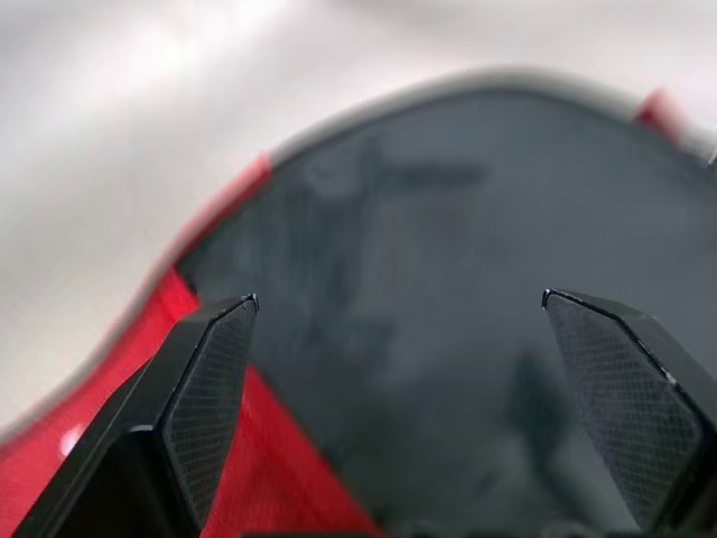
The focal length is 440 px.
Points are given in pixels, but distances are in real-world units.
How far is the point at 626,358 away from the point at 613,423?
0.013 meters

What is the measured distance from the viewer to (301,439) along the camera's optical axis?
120mm

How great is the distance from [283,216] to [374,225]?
1.38 inches

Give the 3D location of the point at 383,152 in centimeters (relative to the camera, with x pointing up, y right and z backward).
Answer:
(4.7, 1.3, -18.6)

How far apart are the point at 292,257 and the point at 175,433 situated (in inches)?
4.12

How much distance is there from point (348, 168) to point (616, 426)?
134 millimetres

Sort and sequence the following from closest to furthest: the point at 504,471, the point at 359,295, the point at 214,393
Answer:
the point at 214,393
the point at 504,471
the point at 359,295

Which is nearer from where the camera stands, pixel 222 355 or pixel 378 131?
pixel 222 355

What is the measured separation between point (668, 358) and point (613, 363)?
1.1 cm

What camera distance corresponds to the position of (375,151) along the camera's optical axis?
7.34 inches

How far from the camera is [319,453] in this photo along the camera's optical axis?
0.388 ft

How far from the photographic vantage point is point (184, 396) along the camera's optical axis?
0.065 metres

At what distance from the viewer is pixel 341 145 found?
0.189 m

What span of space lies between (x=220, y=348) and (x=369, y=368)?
0.066m

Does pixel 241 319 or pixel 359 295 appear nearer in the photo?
pixel 241 319

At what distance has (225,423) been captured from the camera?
81mm

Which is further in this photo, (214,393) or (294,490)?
(294,490)

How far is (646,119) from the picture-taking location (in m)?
0.187

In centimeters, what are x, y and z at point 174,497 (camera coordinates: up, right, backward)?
(-3.3, -2.5, -6.3)

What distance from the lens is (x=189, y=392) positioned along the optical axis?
0.067m

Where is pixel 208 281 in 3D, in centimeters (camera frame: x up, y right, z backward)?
(-0.5, -5.0, -15.7)

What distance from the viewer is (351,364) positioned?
0.453 ft

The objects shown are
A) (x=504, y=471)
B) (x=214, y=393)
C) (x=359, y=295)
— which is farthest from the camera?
(x=359, y=295)
